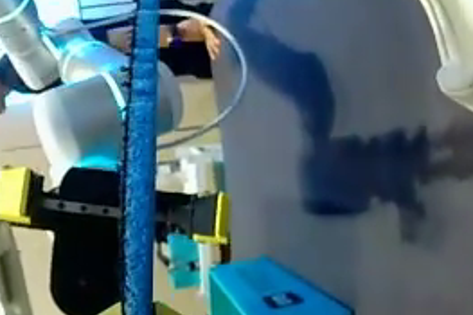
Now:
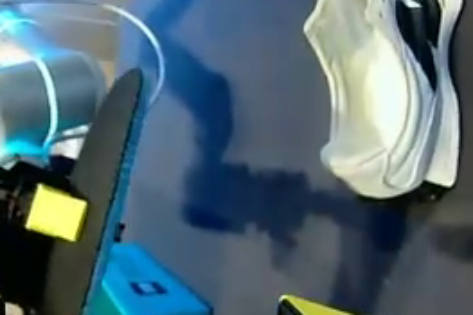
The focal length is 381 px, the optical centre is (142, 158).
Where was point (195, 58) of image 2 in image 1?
[280, 43]
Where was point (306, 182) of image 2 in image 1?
[427, 134]
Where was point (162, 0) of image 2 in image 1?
out of view
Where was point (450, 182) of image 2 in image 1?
out of view
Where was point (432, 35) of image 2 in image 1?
out of view
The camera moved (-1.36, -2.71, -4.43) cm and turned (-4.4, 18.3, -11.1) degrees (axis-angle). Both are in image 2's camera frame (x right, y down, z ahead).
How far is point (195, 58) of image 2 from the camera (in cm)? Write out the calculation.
Match in image 1: (280, 43)
Lens distortion: too large to triangulate
Depth by eye ≈ 68.2 cm
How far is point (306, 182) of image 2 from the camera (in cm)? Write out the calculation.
Match in image 1: (427, 134)
Lens distortion: too large to triangulate
Depth by eye ≈ 40.6 cm
